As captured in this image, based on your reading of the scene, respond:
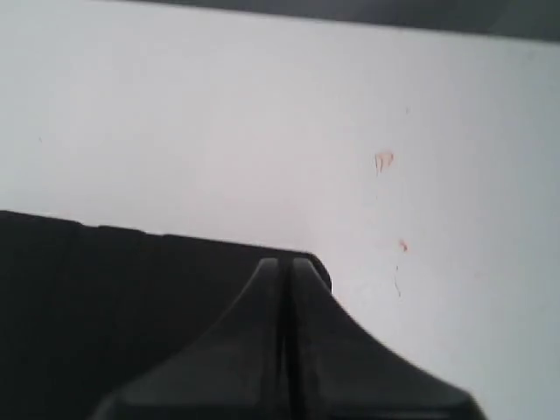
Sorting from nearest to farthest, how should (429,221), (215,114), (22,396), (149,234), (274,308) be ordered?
1. (274,308)
2. (22,396)
3. (149,234)
4. (429,221)
5. (215,114)

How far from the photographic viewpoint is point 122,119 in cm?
35.2

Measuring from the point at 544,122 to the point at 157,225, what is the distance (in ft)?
1.087

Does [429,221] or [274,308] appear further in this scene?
[429,221]

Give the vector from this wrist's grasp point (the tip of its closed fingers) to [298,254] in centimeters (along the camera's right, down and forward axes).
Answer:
(1.2, 1.0, 18.4)

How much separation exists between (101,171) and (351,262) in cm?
20.1

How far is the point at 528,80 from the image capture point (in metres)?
0.387

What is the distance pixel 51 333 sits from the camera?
232 mm

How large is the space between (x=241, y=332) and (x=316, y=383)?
23 mm

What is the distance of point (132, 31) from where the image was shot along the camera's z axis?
386mm

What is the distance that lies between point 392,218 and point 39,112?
29.3cm

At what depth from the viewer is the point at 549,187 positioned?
34.8 cm

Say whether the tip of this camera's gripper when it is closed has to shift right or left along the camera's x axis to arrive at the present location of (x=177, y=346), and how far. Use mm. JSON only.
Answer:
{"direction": "left", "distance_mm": 56}

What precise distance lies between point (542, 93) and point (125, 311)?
0.378 meters

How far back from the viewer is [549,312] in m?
0.309

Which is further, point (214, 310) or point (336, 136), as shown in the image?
point (336, 136)

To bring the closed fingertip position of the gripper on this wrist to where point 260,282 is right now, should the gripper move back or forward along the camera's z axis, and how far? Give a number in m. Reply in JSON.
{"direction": "back", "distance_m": 0.020}

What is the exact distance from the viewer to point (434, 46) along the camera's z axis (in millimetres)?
396

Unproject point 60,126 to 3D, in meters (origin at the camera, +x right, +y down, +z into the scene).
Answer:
(-0.174, -0.052, 0.347)

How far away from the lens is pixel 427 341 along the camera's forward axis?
296 mm

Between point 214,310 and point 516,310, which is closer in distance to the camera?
point 214,310

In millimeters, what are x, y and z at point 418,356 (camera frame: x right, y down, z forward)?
(94, 110, 291)

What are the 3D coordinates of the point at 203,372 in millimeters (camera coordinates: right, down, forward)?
(-11, 26, 63)

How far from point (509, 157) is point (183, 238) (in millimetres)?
271

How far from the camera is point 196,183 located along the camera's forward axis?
33.4cm

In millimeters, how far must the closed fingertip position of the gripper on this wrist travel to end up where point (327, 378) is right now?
61

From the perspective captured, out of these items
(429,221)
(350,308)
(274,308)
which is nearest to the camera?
(274,308)
